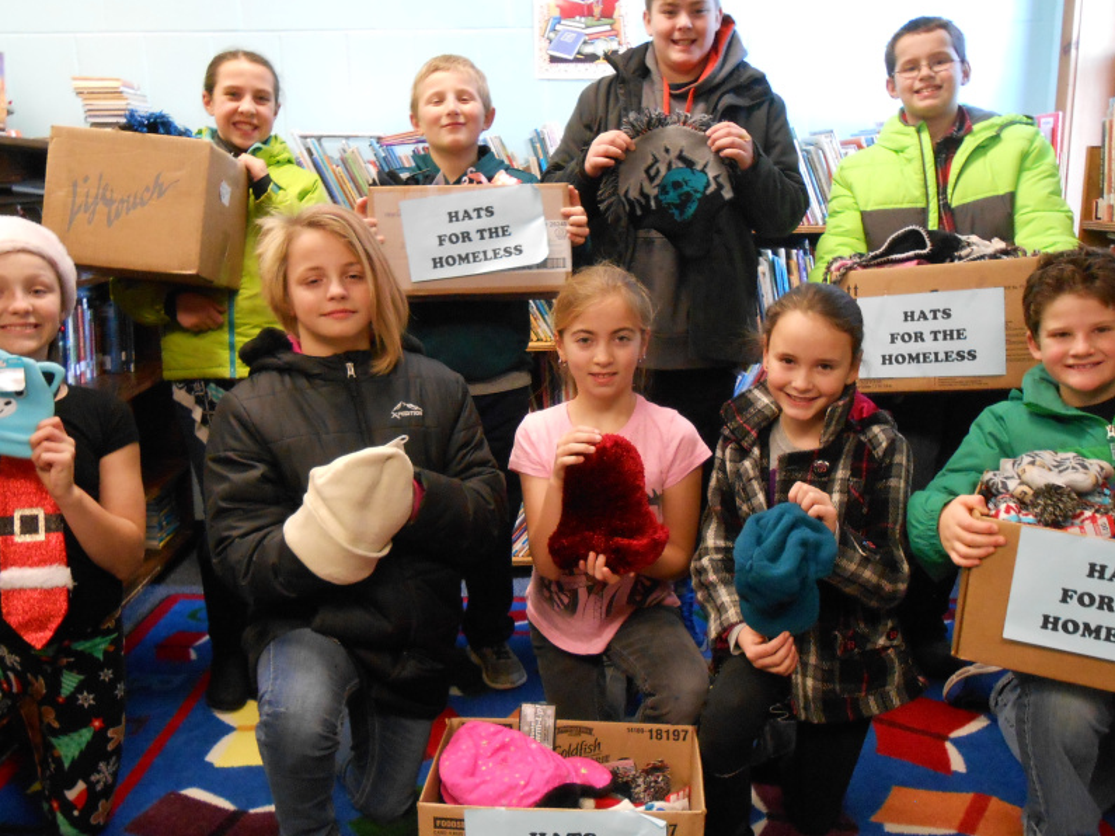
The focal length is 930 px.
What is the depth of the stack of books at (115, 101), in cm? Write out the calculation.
Edges: (75, 93), (146, 95)
Real size ≈ 20.2 cm
Size in the image = sqrt((146 - 75)^2 + (95 - 93)^2) = 71 px
Distance from the camera = focal length * real size / size in the image = 930 * 20.2 / 71 = 264.6 cm
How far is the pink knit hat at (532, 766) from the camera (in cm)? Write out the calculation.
Edges: (438, 766), (610, 772)
Real size ≈ 25.9 cm
Size in the image = sqrt((610 - 438)^2 + (772 - 766)^2) = 172 px
Distance from the camera = focal length * real size / size in the image = 930 * 25.9 / 172 = 140.0 cm
